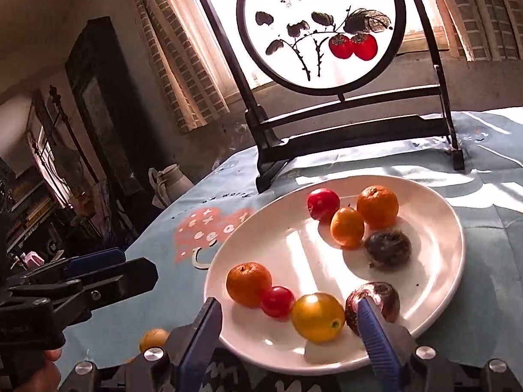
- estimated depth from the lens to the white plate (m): 0.192
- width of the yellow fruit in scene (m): 0.038
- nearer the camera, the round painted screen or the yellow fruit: yellow fruit
